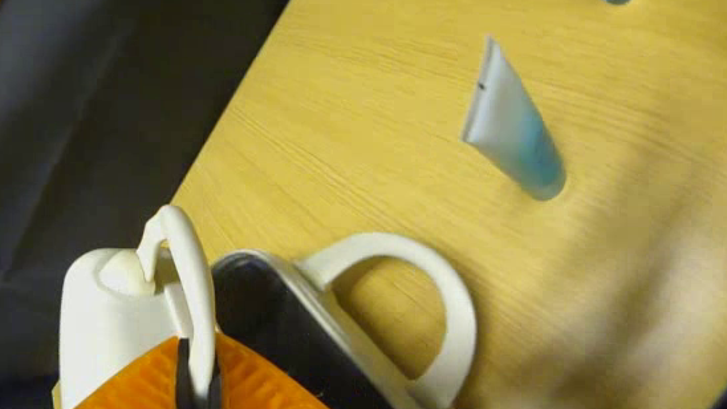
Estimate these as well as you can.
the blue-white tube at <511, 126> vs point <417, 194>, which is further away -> point <417, 194>
